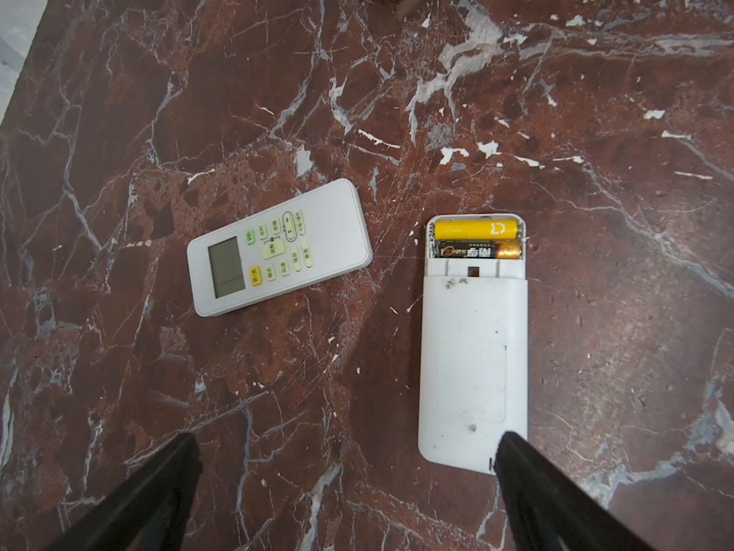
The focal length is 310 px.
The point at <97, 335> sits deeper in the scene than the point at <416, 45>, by 43 mm.
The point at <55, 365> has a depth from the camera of 262 mm.
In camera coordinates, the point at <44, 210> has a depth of 284 mm.
